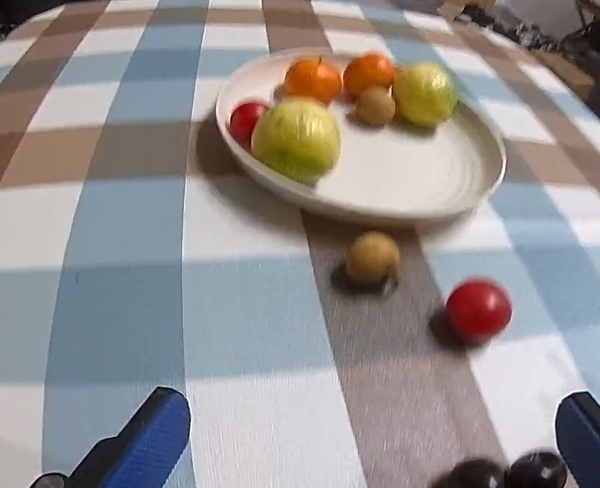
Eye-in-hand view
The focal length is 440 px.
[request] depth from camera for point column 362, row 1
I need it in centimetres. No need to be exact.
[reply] I'd estimate 190 centimetres.
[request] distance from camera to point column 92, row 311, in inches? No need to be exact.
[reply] About 7 inches from the camera.
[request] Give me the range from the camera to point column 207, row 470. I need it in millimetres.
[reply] 149 millimetres, roughly.
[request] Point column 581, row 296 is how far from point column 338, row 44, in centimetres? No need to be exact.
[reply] Close to 34 centimetres.
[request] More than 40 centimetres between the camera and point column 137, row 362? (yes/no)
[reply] no
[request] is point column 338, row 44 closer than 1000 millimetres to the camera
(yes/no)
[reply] yes
